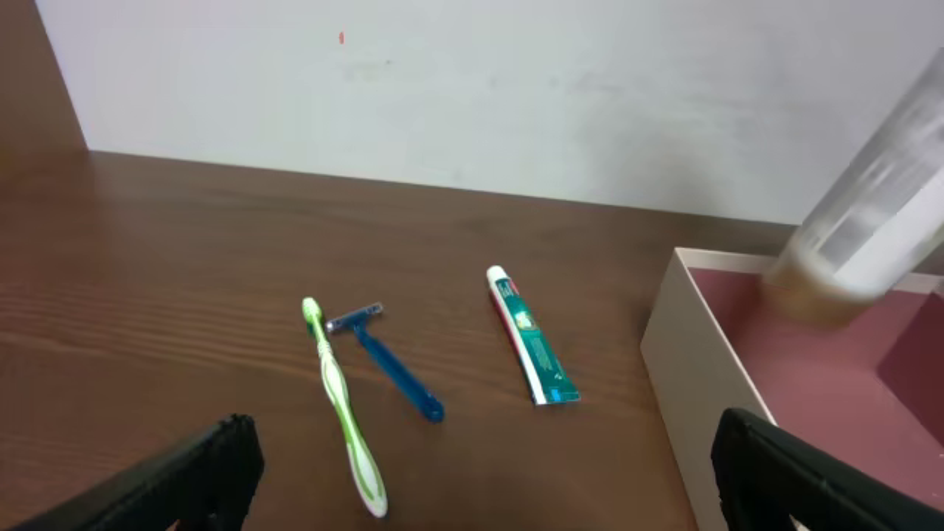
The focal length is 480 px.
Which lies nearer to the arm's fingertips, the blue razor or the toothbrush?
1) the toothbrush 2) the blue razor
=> 1) the toothbrush
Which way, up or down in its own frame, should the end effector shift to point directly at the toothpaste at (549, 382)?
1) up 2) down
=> 2) down
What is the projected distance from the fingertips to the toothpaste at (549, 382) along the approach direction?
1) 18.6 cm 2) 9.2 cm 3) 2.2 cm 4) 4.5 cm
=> 1) 18.6 cm
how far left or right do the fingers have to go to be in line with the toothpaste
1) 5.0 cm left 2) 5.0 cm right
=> 2) 5.0 cm right
